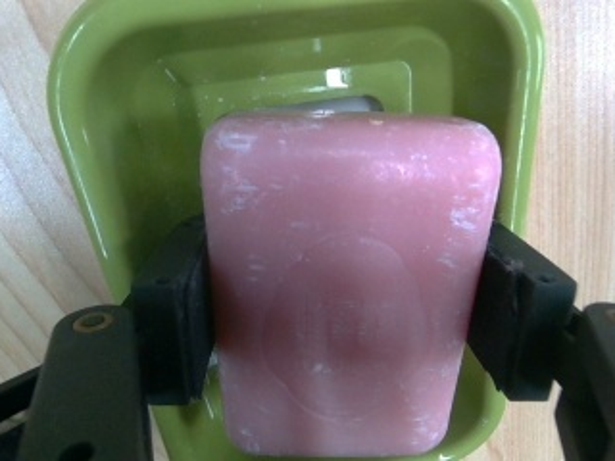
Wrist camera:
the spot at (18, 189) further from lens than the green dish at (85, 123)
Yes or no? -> Yes.
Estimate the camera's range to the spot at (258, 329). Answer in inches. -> 3.1 inches.
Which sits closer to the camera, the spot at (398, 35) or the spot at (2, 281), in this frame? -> The spot at (398, 35).
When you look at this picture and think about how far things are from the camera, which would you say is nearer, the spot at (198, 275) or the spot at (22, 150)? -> The spot at (198, 275).
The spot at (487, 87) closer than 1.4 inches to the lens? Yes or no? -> No.
